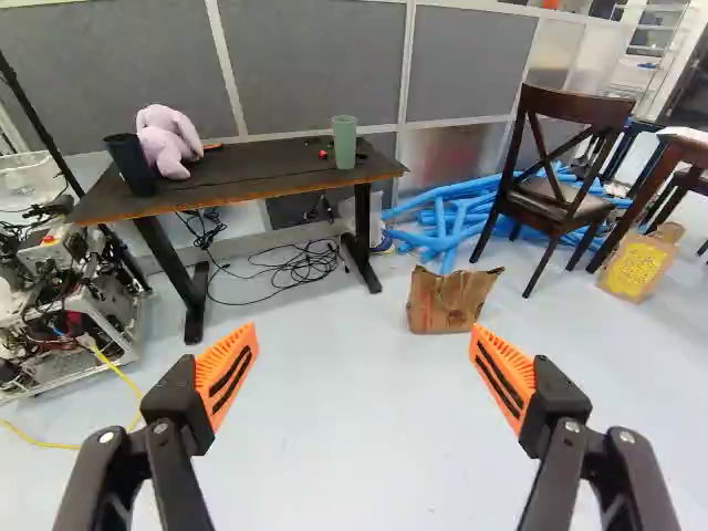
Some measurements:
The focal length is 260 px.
What distance is there between the table located at column 267, row 166 and the brown paper bag located at column 440, row 305?
1. 91.3cm
2. 53.5cm
1.
Now determine: the brown paper bag located at column 440, row 305 or the pale floor located at column 355, row 427, which is farther from the camera?
1. the pale floor
2. the brown paper bag
2.
Is the spot at pixel column 631, row 208 further away from the camera than the table located at column 267, row 166?
1. Yes
2. No
1.
